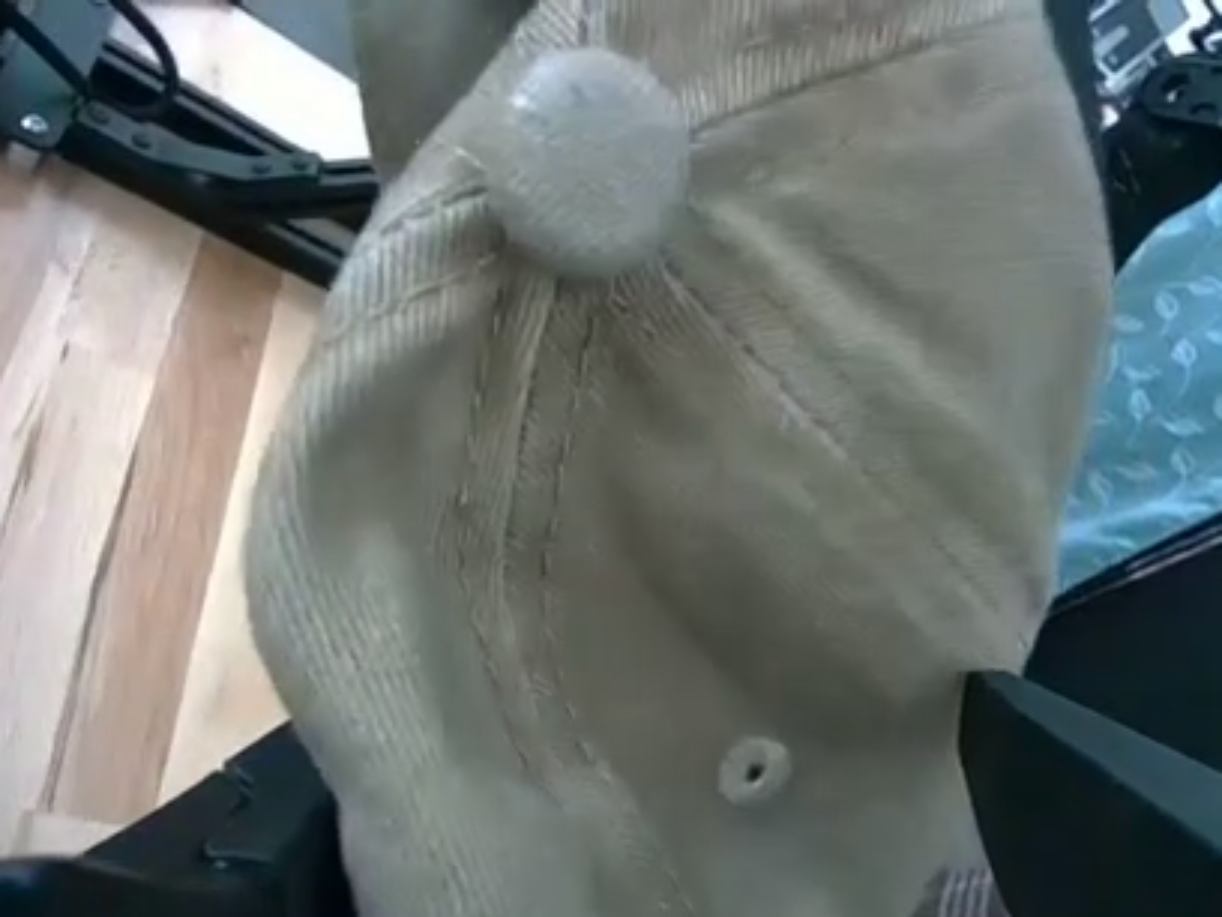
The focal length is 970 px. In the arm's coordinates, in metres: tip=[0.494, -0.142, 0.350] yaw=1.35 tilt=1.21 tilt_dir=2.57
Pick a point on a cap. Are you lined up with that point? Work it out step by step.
Cap: pixel (690, 510)
Spot straight below the gripper: (755, 717)
Error right in the picture: about -0.026 m
Error up in the picture: about 0.005 m
Picture right, in the arm's axes = (cos(yaw), sin(yaw)) = (cos(1.35), sin(1.35)) = (0.219, 0.976)
Picture up, in the arm's axes = (-sin(yaw), cos(yaw)) = (-0.976, 0.219)
Move = error right * picture right + error up * picture up = -0.026 * (0.219, 0.976) + 0.005 * (-0.976, 0.219) = (-0.011, -0.024) m
New position = tip + move = (0.494, -0.142) + (-0.011, -0.024) = (0.483, -0.166) m
Length of the move = sqrt((-0.011)^2 + (-0.024)^2) = 0.026 m
Lined up (within 0.02 m)? 0.026 >= 0.02, so no
